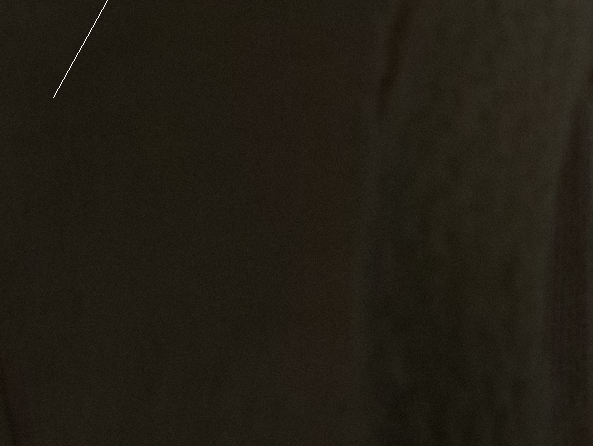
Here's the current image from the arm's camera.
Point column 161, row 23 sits 380 mm from the camera.
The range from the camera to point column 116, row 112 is 388 mm.
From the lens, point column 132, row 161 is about 388 mm away.
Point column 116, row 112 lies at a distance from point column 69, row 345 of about 69 mm.
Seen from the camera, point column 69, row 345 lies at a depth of 402 mm.
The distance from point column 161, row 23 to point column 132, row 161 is 39 mm.
